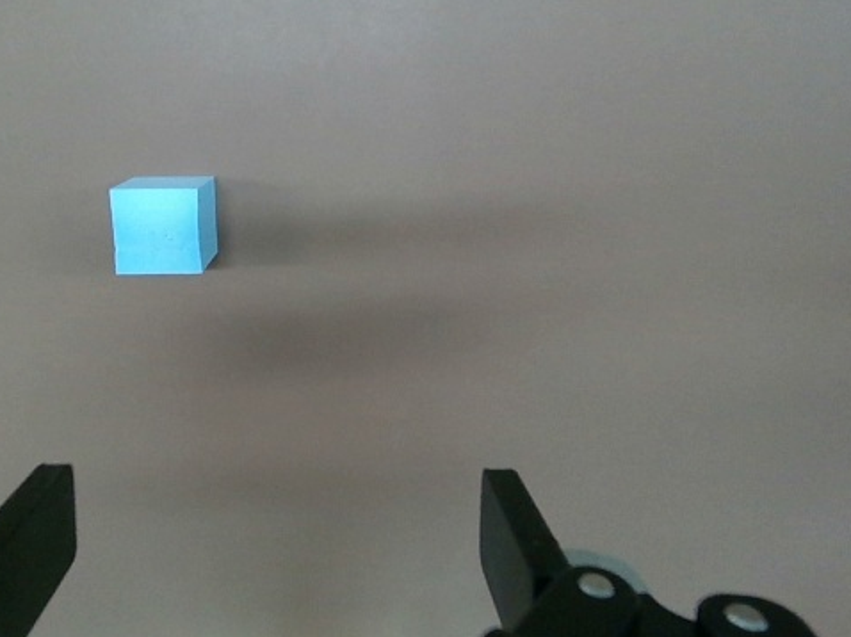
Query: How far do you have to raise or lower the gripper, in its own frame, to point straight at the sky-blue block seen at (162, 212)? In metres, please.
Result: 0.041 metres up.
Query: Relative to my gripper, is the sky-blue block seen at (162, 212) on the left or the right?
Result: Left.
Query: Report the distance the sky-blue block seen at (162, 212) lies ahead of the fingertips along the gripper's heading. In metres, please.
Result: 0.307 metres.
